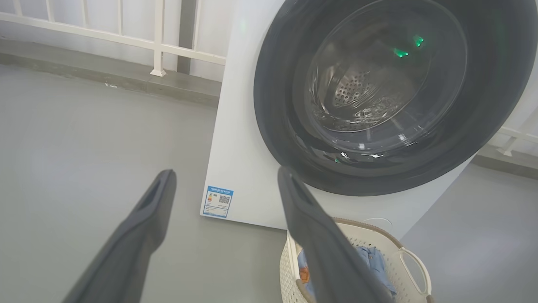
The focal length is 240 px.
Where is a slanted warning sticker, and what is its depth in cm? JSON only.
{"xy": [220, 195], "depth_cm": 60.8}
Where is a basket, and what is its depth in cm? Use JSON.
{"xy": [414, 300], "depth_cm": 48.3}
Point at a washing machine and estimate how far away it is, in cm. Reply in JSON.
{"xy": [383, 53], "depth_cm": 44.8}
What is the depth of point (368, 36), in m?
0.428
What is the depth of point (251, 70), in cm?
43.4
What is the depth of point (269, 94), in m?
0.434
